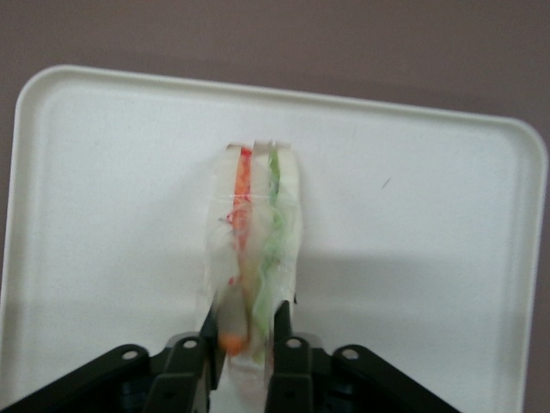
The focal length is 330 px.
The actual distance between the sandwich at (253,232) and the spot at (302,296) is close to 3.9 inches.
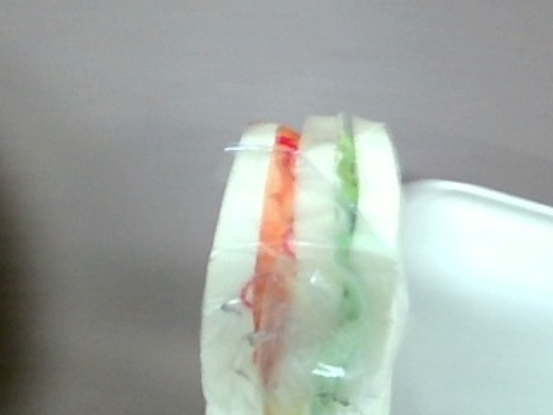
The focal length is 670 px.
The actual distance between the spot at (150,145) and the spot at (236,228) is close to 6.5 inches.
